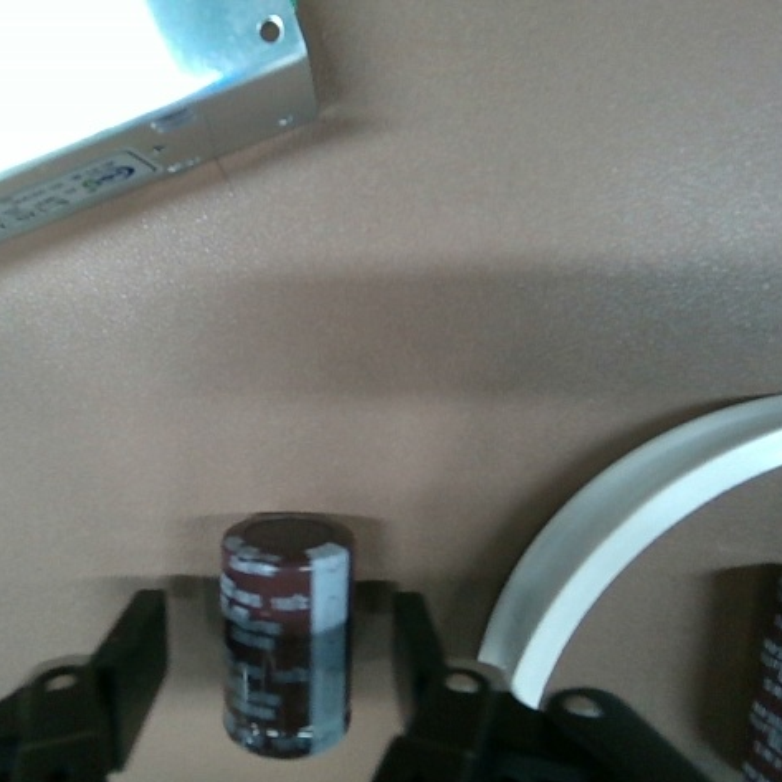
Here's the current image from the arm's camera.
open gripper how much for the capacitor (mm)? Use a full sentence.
The capacitor has a width of 26 mm.
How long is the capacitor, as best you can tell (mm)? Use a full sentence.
From one end to the other, the capacitor is roughly 50 mm.
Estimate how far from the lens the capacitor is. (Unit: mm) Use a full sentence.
The capacitor is at a depth of 128 mm.
